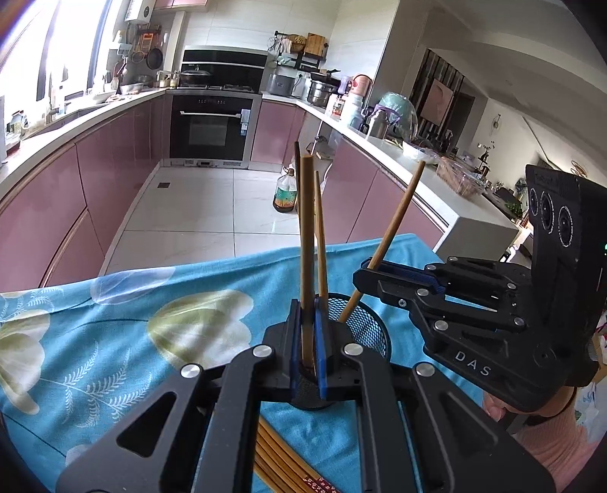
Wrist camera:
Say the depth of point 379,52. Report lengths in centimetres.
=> The depth is 118.0 centimetres.
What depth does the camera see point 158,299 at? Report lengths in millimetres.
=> Roughly 237 millimetres from the viewpoint.
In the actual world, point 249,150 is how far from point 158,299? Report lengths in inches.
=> The distance is about 84.3 inches.
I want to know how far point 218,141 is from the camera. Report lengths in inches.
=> It's 76.8 inches away.
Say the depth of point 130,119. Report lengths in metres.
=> That's 0.982 metres.
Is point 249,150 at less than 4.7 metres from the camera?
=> Yes
